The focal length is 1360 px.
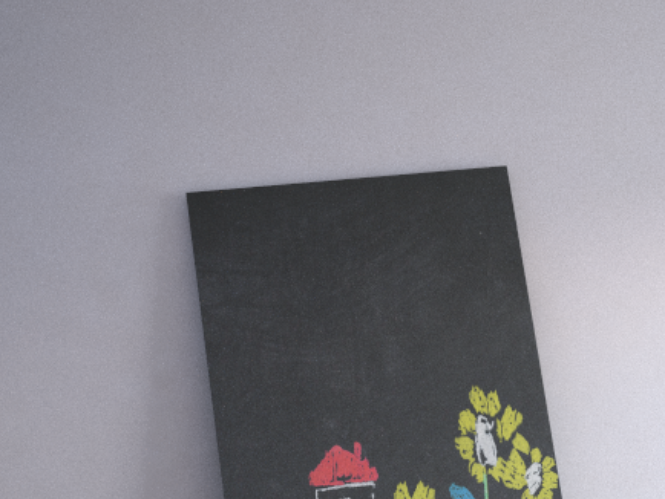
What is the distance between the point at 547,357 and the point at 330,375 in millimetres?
676

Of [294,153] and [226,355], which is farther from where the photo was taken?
[294,153]

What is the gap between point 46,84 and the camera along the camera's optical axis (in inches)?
160

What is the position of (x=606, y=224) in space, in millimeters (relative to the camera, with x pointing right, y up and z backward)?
(834, 77, -4154)

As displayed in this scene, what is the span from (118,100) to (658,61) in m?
1.65

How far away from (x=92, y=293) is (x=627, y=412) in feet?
5.29

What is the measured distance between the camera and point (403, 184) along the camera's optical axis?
408 cm

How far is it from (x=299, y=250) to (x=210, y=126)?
0.46 m

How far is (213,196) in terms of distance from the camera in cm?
401

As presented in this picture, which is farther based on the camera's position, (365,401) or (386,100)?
(386,100)

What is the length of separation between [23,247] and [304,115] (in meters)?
0.90

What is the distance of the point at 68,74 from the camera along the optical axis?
409cm

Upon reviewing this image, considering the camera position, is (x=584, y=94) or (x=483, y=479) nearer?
(x=483, y=479)

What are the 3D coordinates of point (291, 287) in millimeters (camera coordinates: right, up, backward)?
(-116, -109, -3940)

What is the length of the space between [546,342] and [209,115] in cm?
120

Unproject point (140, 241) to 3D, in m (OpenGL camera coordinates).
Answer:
(-0.55, 0.02, -3.99)

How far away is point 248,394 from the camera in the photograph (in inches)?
151

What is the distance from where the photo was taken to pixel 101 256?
3.97 m

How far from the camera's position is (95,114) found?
4067 millimetres

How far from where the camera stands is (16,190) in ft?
13.1

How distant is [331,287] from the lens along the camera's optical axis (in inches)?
156
